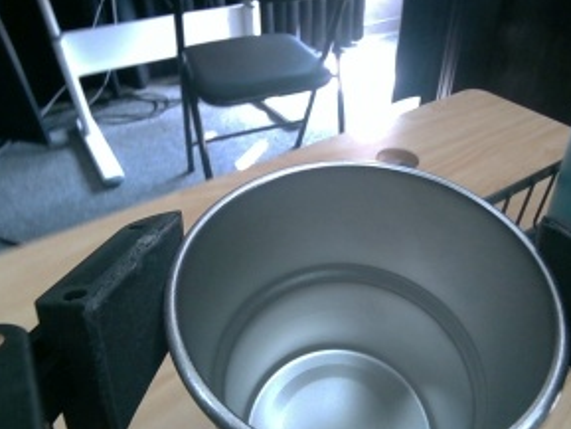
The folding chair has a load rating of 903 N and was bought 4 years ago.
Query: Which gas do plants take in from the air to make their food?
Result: Carbon dioxide
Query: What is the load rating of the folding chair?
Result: 903 N
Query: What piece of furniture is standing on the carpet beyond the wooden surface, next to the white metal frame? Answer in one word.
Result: Chair
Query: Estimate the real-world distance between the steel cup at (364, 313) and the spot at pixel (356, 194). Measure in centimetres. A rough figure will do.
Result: 4 centimeters
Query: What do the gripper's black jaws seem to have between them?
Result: A metal cup
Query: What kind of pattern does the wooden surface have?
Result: It has a light brown wood-grain pattern.
